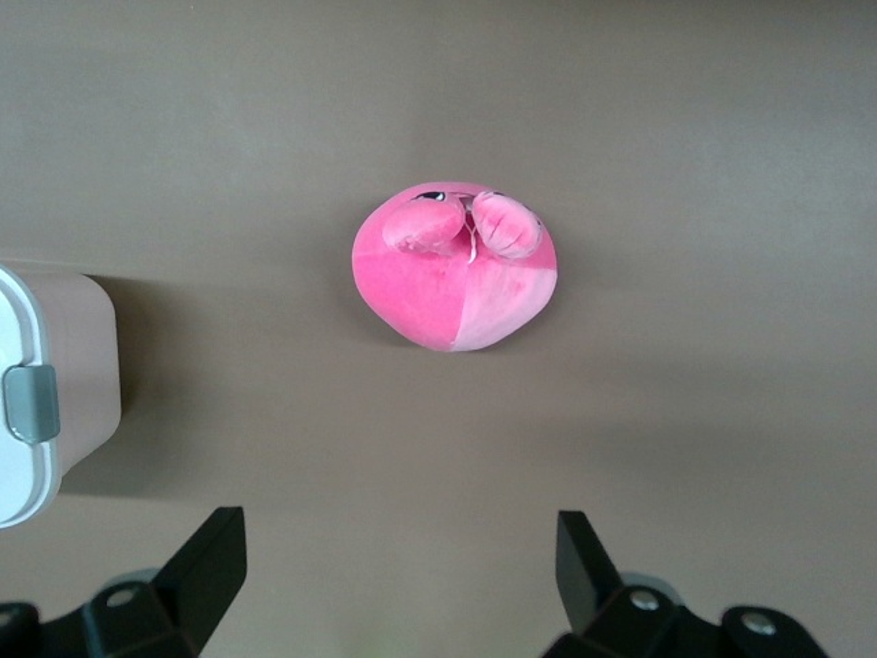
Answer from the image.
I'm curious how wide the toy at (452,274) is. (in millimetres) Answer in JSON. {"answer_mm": 163}
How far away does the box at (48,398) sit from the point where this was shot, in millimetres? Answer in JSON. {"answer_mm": 443}
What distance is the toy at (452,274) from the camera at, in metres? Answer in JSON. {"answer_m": 0.409}
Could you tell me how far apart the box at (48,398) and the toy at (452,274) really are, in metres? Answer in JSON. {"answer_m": 0.356}
